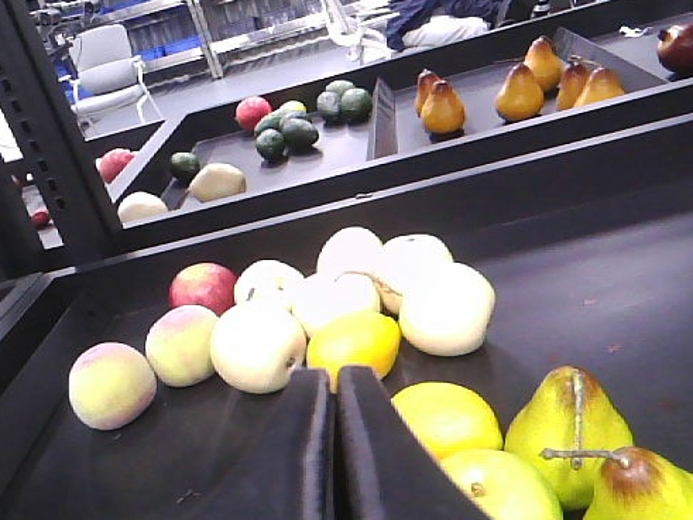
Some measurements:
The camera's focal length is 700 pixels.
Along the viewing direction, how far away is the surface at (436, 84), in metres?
Roughly 1.161m.
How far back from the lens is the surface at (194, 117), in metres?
Roughly 1.581m.
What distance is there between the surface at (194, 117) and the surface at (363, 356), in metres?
Roughly 1.138m.
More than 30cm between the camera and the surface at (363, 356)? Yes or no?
Yes.
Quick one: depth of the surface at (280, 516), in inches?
Roughly 2.9in.
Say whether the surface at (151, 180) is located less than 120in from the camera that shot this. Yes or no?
Yes.
